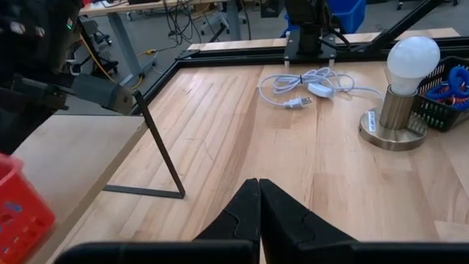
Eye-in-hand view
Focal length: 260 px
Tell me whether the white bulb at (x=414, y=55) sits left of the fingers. nope
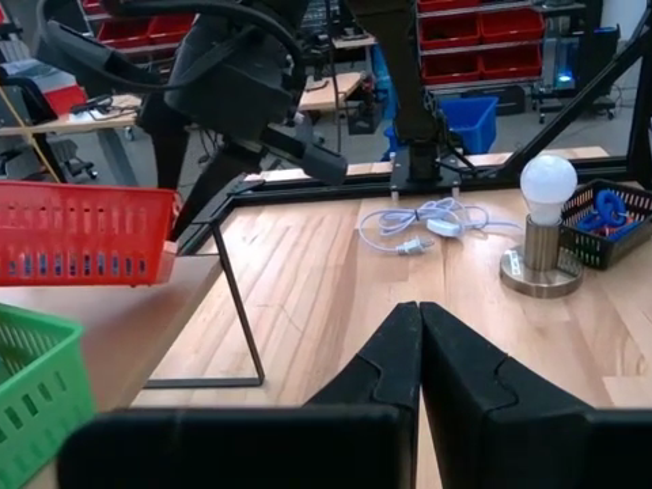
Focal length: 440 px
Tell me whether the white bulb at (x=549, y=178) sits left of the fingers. nope
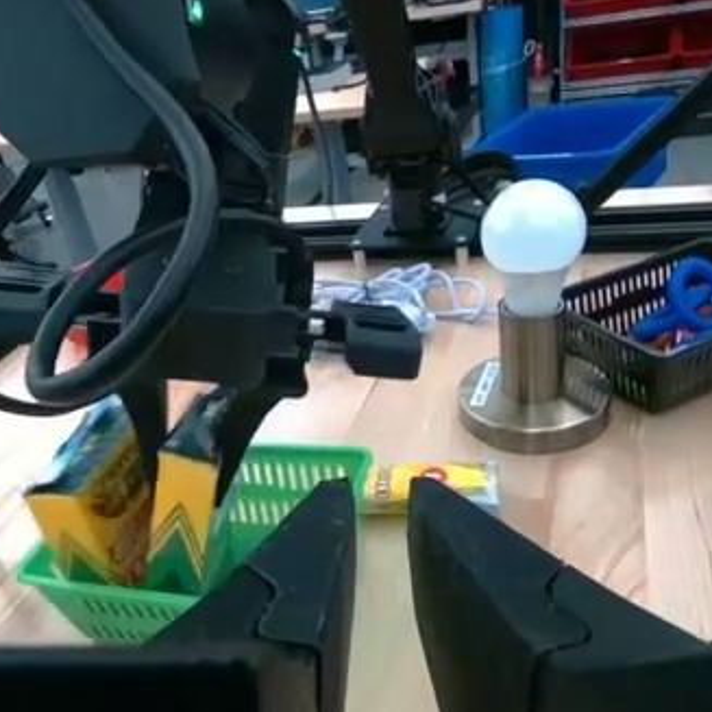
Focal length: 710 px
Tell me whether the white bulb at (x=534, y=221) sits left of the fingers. nope
